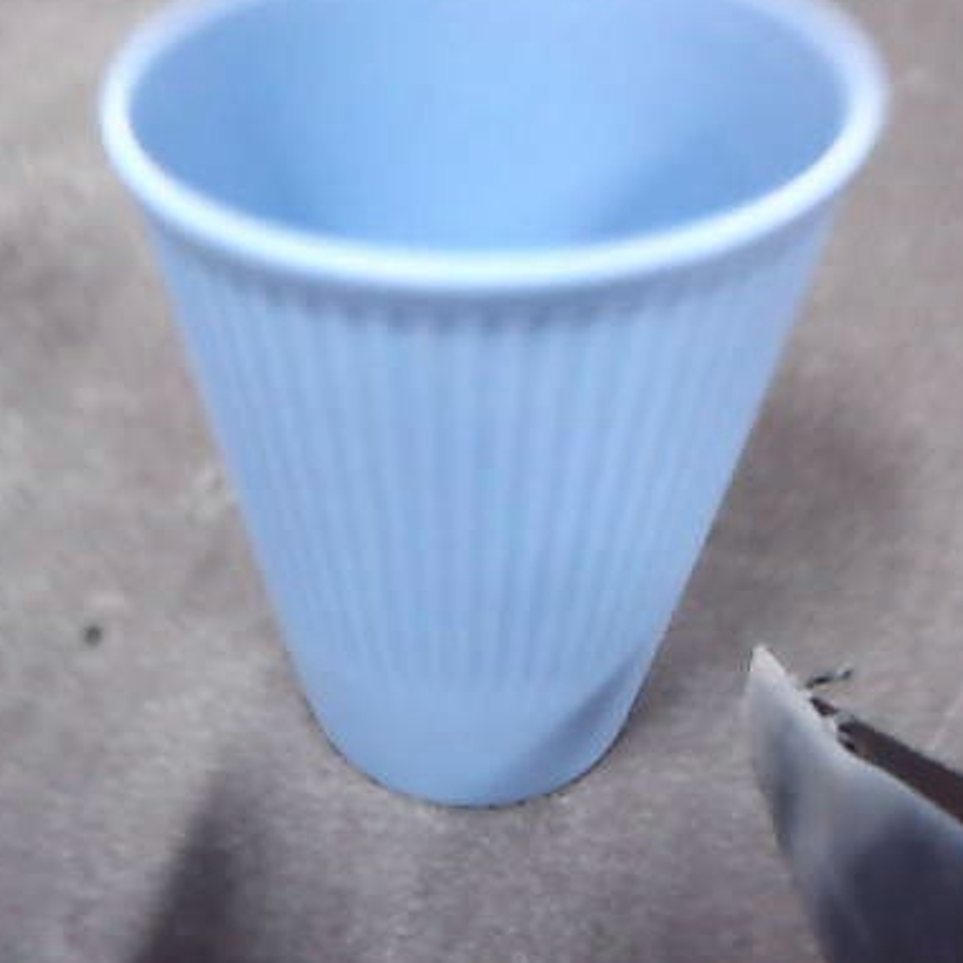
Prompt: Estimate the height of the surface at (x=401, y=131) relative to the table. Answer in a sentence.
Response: Relative to the table, the height of the surface at (x=401, y=131) is 83mm.

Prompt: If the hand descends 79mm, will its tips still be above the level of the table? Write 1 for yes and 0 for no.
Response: 0.

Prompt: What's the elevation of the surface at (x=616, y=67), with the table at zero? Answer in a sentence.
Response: Measured up from the table, the surface at (x=616, y=67) is at 93mm.

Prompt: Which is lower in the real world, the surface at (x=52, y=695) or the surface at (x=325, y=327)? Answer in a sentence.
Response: Of the surface at (x=52, y=695) and the surface at (x=325, y=327), the surface at (x=52, y=695) is lower.

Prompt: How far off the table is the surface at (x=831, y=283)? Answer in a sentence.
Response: Measured up from the table, the surface at (x=831, y=283) is at 0mm.

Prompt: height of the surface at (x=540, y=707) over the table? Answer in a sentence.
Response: The surface at (x=540, y=707) is 29mm above the table.

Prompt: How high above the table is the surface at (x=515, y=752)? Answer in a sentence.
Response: Relative to the table, the height of the surface at (x=515, y=752) is 17mm.

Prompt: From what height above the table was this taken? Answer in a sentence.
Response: The lens's height over the table is 160mm.

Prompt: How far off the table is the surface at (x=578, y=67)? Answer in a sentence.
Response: The surface at (x=578, y=67) is 92mm above the table.

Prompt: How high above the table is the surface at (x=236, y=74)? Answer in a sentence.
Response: Measured up from the table, the surface at (x=236, y=74) is at 98mm.

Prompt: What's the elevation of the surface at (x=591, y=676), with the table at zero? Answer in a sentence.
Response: The surface at (x=591, y=676) is 34mm above the table.

